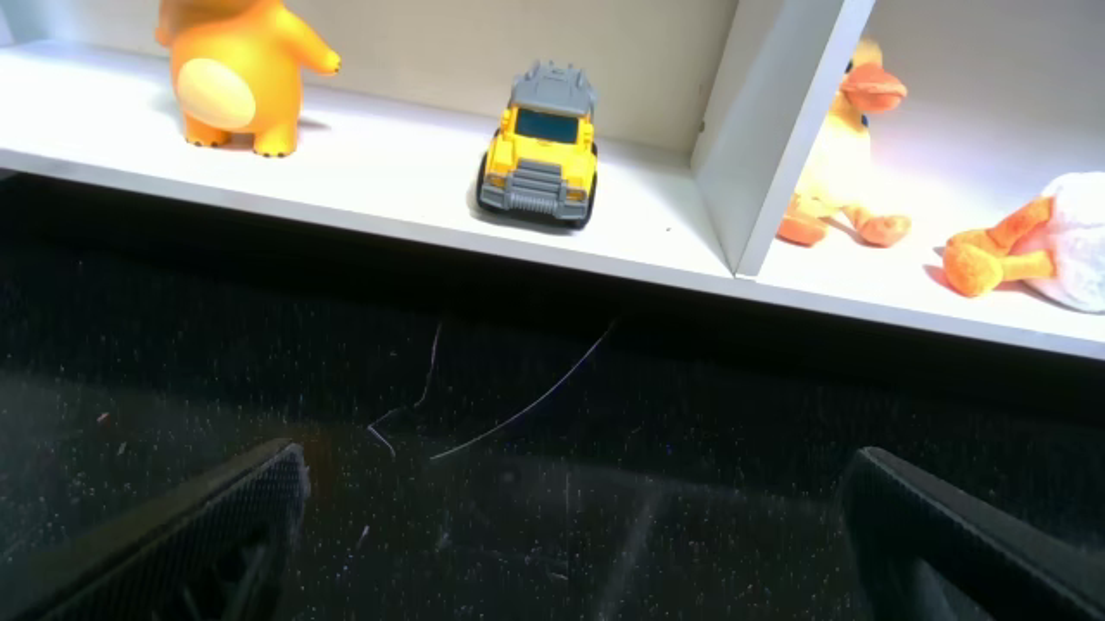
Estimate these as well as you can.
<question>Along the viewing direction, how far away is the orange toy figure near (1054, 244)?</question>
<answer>~309 mm</answer>
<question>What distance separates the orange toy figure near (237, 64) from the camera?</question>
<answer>~296 mm</answer>
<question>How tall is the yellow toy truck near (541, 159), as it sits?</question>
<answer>~66 mm</answer>
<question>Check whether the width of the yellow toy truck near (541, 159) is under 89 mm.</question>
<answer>yes</answer>
